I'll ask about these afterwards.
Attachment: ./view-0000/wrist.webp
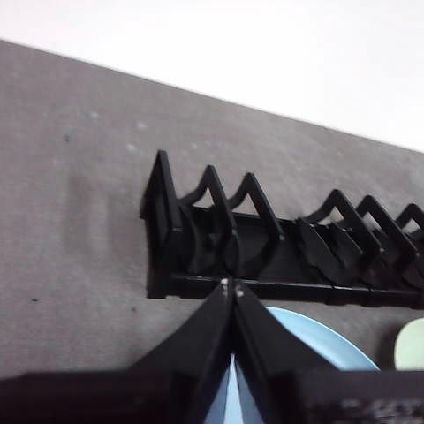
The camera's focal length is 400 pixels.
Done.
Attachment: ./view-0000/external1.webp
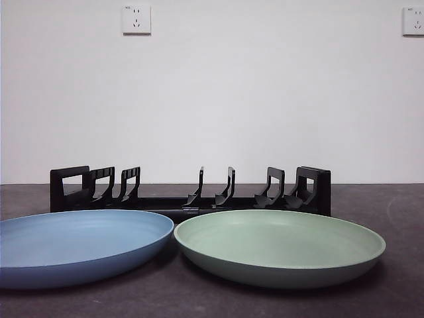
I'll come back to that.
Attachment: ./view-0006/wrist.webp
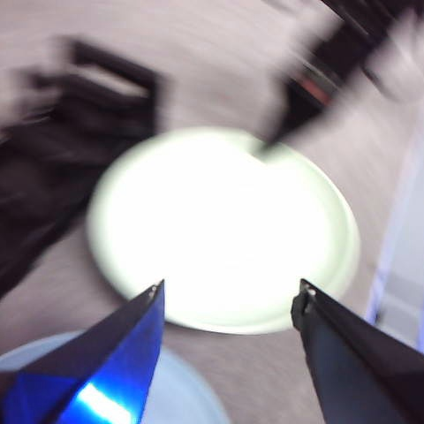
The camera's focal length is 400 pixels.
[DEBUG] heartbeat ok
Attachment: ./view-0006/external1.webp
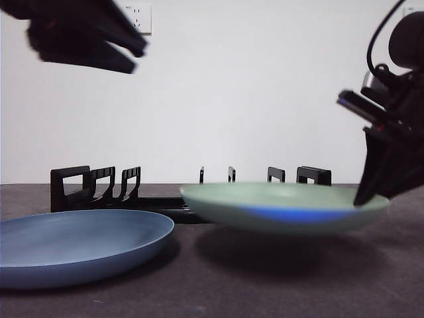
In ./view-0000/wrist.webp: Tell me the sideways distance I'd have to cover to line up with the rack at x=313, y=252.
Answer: Maybe 9.1 centimeters to the right.
